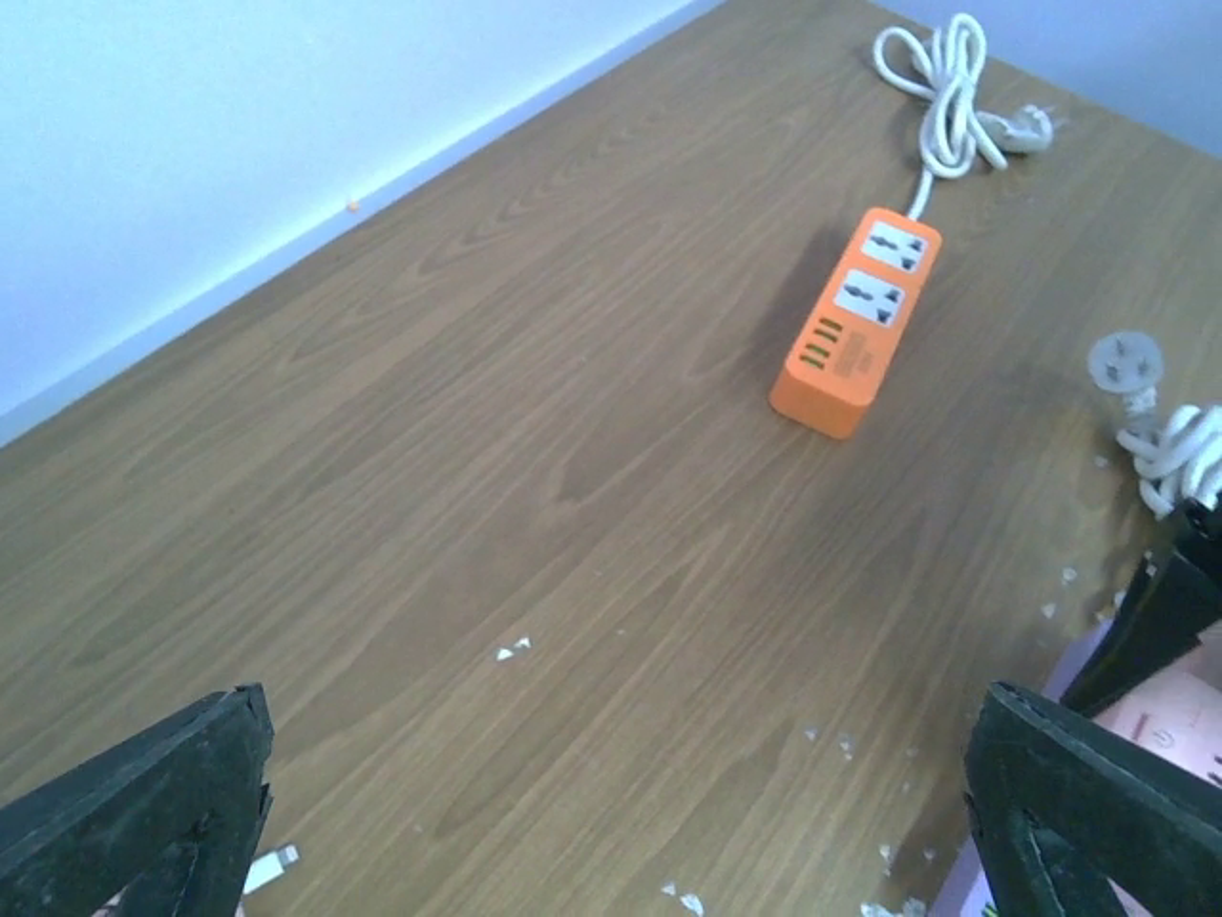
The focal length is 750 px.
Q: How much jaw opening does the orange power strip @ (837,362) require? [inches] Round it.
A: roughly 2 in
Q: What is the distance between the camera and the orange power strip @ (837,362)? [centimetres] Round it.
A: Estimated at 39 cm.
